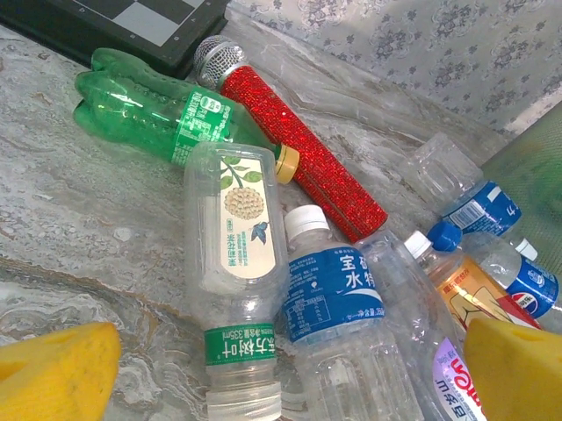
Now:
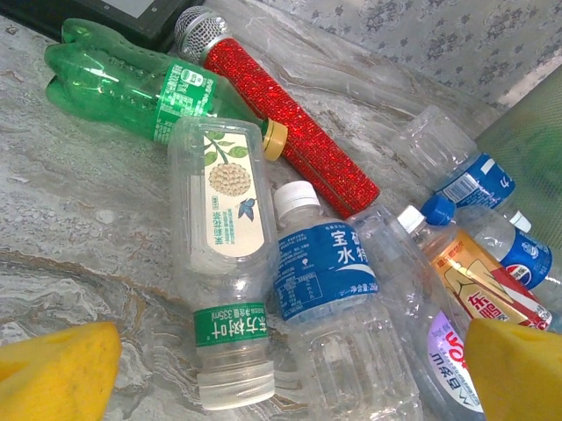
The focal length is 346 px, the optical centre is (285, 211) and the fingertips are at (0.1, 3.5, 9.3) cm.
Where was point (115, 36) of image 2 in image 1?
[140, 64]
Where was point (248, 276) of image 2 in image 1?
[258, 298]
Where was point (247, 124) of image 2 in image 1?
[261, 149]
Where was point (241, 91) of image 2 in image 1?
[256, 116]
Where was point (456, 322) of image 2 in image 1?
[461, 348]
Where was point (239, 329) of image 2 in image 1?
[249, 349]
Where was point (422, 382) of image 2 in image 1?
[427, 409]
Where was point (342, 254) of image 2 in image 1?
[351, 279]
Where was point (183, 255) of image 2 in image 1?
[197, 275]
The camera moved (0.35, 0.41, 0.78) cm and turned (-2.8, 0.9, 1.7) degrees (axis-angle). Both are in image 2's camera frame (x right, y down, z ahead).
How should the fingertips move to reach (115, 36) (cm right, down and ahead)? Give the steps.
Same point in image 1: (140, 64)
Lens distortion: small
Corrected for the turn = (140, 64) rotated by (2.8, -0.9, -1.7) degrees = (126, 47)
Parallax in x = 126 - 115 = 11 px
Pixels from centre = 126 - 285 = -159 px
Depth = (focal length · move right - pixels from centre · move ahead) / parallax = (346 · 0.35 - (-159) · 0.78) / 11 = (121.1 - (-124.02)) / 11 = 245.12 / 11 = 22.3 cm
Right of the camera ≈ -11.1 cm
Down from the camera ≈ -11.4 cm
From the fingertips = (right, down, depth) - fingertips = (-11.1, -11.4, 22.3) - (0.1, 3.5, 9.3) = (-11.2, -14.9, 13.0) cm
If I closed now, would that point be between the fingertips? no
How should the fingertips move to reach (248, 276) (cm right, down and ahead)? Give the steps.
Same point in image 1: (258, 298)
Lens distortion: small
Corrected for the turn = (258, 298) rotated by (2.8, -0.9, -1.7) degrees = (255, 281)
Parallax in x = 255 - 248 = 7 px, too small to triangulate
Depth ≈ 18.1 cm
Right of the camera = (x - centre x) · depth / focal length = (248 - 285) · 18.1 / 346 = -1.9 cm
Down from the camera = (y - centre y) · depth / focal length = (276 - 211) · 18.1 / 346 = 3.4 cm
From the fingertips = (right, down, depth) - fingertips = (-1.9, 3.4, 18.1) - (0.1, 3.5, 9.3) = (-2.0, -0.1, 8.8) cm
If I closed now, would that point be between the fingertips? no
